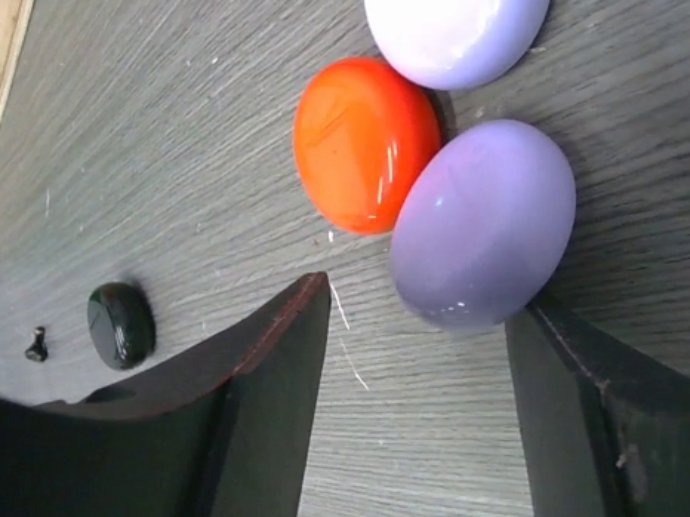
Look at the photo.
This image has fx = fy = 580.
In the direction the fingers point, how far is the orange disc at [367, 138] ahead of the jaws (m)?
0.03 meters forward.
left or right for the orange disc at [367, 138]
Left.
